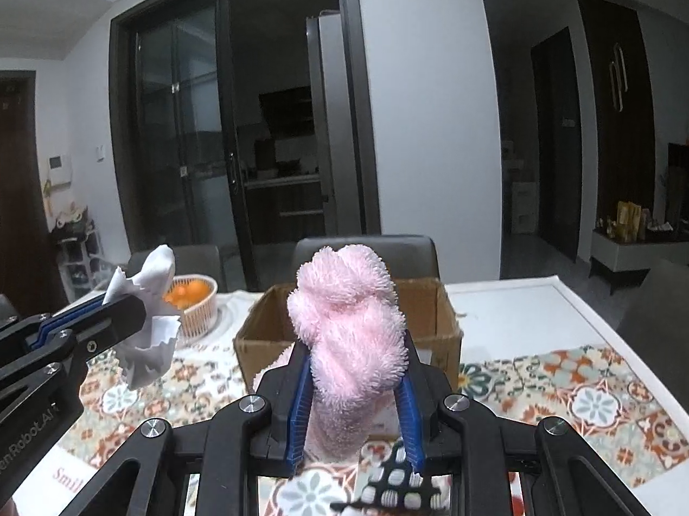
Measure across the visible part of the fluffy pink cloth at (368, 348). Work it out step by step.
Actual size ≈ 2.7 cm
Opposite edges: (311, 356), (404, 344)
Size in pixels = √((404 - 311)² + (356 - 344)²) = 94 px
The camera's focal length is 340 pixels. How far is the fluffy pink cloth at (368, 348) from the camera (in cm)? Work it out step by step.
Distance = focal length × actual size / size in pixels = 340 × 2.7 / 94 = 9.8 cm
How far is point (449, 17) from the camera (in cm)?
120.5
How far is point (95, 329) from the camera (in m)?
0.10
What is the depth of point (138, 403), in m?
0.41
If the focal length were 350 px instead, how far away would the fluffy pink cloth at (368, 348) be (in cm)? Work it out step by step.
Distance = focal length × actual size / size in pixels = 350 × 2.7 / 94 = 10.1 cm
